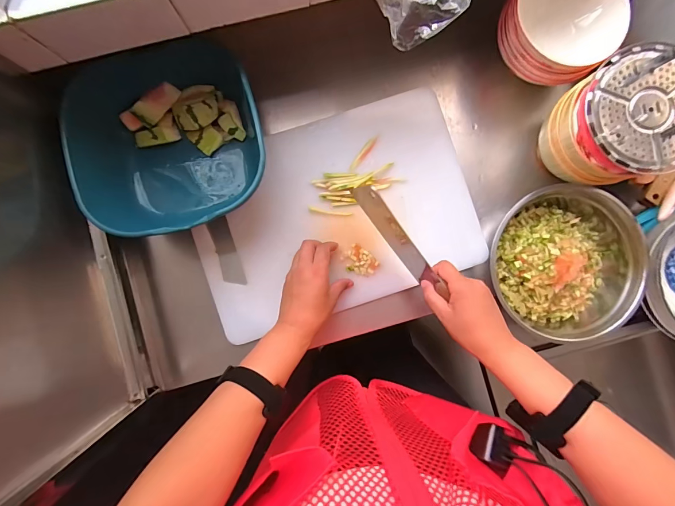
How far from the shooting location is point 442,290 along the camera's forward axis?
17.40 inches

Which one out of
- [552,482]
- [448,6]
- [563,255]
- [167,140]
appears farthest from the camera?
[167,140]

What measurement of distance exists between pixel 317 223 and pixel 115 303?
0.304m

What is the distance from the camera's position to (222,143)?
531 millimetres

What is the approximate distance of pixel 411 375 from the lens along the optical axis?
0.895 m

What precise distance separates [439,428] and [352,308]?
20.2cm

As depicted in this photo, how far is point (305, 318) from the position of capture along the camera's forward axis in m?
0.442

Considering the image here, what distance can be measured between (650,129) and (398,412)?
1.529 feet

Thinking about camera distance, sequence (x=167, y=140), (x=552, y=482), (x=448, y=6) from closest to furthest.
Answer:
(x=448, y=6) → (x=552, y=482) → (x=167, y=140)

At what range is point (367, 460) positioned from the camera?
326 millimetres

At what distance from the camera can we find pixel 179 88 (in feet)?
1.726

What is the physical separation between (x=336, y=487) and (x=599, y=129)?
1.563 ft

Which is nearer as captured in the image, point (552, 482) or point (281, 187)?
point (552, 482)

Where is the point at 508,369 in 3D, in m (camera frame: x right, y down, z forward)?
(0.192, 0.131, 0.386)

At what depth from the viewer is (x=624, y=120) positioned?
1.343 ft

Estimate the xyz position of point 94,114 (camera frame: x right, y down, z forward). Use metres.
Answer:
(-0.344, -0.196, 0.486)

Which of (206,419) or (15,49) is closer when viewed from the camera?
(206,419)

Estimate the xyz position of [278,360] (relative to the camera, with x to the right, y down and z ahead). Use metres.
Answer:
(-0.070, 0.127, 0.405)

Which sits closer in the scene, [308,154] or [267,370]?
[267,370]

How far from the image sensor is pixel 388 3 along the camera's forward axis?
0.373 metres

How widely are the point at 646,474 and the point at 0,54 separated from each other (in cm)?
75.9

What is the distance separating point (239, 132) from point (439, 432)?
49.1 cm

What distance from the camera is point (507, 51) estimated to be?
495 millimetres
